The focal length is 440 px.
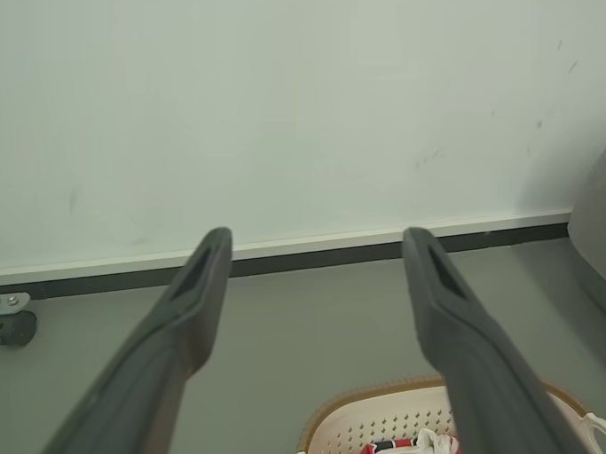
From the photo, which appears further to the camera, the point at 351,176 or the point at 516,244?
the point at 516,244

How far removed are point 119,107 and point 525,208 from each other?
71.8 cm

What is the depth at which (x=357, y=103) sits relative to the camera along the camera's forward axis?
645mm

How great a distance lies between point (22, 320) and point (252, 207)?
1.296ft

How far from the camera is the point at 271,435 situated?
56.3 centimetres

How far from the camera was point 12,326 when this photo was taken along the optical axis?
64.4cm

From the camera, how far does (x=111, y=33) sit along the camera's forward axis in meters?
0.55

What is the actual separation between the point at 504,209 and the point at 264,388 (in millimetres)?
536

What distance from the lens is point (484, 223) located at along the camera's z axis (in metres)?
0.79

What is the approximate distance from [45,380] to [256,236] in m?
0.39

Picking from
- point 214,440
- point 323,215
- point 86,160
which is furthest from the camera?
point 323,215

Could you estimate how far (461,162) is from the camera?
72.5 cm

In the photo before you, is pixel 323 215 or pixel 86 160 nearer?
pixel 86 160

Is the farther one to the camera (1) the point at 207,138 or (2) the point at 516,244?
(2) the point at 516,244

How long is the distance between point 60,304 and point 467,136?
0.74 m

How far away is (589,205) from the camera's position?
0.63 meters

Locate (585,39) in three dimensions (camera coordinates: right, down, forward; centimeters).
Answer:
(43.0, -28.6, 62.9)

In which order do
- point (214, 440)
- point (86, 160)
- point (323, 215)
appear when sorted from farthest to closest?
point (323, 215)
point (86, 160)
point (214, 440)

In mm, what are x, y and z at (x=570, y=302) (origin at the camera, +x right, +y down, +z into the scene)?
(460, 130, 715)

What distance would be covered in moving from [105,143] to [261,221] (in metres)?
0.27

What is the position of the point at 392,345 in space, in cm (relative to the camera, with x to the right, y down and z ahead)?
(14.2, 18.6, 66.8)

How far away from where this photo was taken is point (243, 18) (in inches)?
22.05

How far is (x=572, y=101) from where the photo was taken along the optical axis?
685 millimetres
